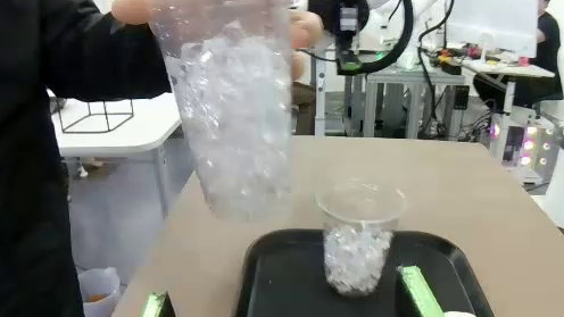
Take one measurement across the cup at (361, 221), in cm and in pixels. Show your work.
Physical size ≈ 12.2 cm
Endpoints: (361, 182), (361, 295)
Size in the image = 295 - 182 = 113 px
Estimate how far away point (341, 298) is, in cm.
42.5
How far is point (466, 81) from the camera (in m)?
2.779
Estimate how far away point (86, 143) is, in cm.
82.4
